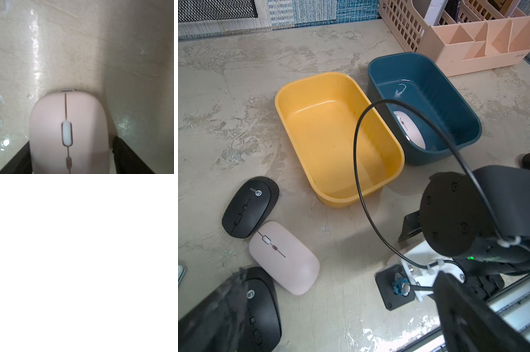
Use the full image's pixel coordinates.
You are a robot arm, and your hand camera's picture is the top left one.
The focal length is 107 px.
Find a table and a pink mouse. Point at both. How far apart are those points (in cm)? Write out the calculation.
Table: at (40, 41), depth ≈ 7.7 cm
Pink mouse: at (68, 117), depth ≈ 6.9 cm
Difference in the image plane ≈ 5.3 cm
Depth difference = 7.7 − 6.9 = 0.8 cm
Distance = √(difference in the image plane² + depth difference²) = √(5.3² + 0.8²) = 5.4 cm
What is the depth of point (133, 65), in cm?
8.1
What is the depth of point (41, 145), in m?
0.071
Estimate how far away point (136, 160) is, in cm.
6.9
